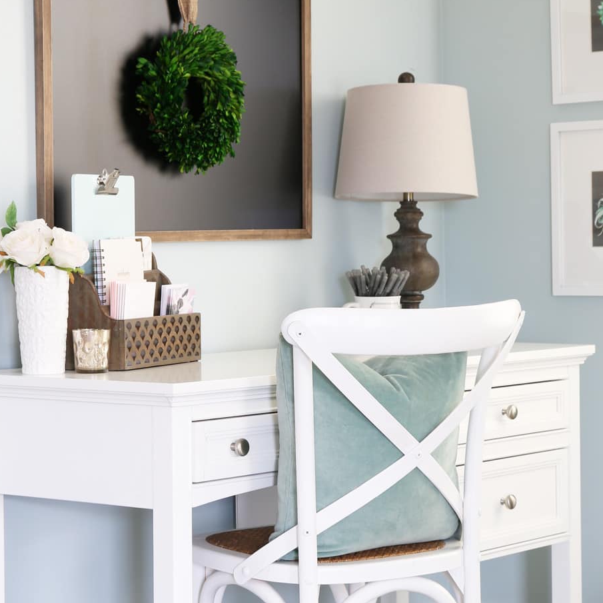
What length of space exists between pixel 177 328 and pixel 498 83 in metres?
1.32

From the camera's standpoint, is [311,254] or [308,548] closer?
[308,548]

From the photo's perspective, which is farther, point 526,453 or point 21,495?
point 526,453

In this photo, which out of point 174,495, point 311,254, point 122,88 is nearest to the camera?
point 174,495

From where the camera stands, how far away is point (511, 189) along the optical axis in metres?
3.20

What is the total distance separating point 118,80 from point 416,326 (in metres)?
0.90

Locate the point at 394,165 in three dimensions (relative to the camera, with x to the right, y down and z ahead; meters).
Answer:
(0.21, -0.30, 2.78)

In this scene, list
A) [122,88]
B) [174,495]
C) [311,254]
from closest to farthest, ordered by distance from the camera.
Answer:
[174,495], [122,88], [311,254]

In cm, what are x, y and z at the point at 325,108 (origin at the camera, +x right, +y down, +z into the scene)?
(6, -46, 298)

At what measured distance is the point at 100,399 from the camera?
2.01 m

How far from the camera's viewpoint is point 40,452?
211cm

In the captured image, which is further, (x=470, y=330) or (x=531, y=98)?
(x=531, y=98)

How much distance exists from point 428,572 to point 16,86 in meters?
1.15

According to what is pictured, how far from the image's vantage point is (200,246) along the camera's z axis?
2682mm

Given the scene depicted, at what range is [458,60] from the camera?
10.9ft

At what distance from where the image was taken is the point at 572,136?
3081mm

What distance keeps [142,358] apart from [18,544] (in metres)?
0.46

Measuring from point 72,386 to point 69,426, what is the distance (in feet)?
0.25

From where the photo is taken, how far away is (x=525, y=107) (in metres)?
3.17

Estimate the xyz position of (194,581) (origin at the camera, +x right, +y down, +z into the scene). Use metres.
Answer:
(-0.21, 0.55, 2.44)

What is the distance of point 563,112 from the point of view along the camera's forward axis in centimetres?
310

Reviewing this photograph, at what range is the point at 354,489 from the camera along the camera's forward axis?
1.97 m

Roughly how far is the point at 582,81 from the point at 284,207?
0.82m
